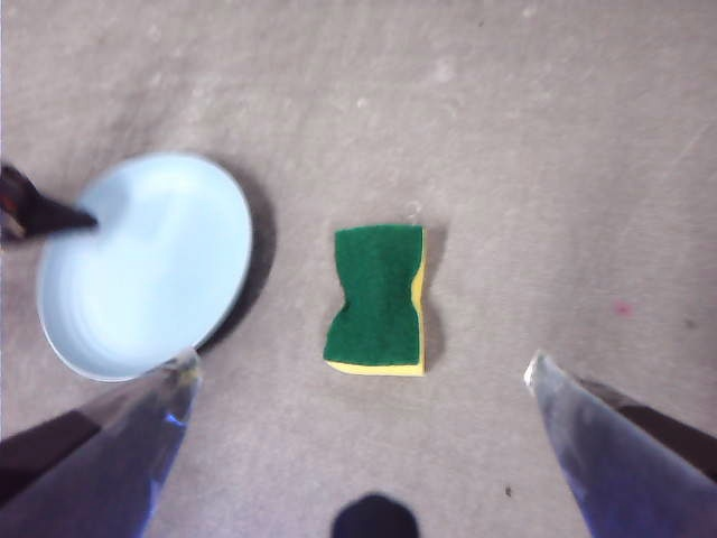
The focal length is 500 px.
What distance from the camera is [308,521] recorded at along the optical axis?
1.096ft

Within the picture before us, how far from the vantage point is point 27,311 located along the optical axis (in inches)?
19.14

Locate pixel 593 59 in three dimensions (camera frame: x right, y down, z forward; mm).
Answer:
(175, -161, 394)

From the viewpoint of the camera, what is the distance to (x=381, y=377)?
355 mm

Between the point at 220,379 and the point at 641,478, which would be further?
the point at 220,379

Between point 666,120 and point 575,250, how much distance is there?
0.116 metres

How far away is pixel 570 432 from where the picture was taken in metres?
0.107

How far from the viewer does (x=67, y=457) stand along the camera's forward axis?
7.8cm

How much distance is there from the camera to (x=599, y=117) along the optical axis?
0.374 meters

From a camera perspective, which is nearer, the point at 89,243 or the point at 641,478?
the point at 641,478

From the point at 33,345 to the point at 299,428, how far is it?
0.936ft

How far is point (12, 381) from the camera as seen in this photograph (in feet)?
1.508

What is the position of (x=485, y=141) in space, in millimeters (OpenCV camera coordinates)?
(93, -99, 398)

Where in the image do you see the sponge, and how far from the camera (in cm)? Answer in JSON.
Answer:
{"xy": [376, 298], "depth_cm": 34.2}

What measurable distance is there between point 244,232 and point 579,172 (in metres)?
0.259

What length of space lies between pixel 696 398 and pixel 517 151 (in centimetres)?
20.3

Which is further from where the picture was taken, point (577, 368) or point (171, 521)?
point (171, 521)

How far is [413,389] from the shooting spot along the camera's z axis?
0.344 metres
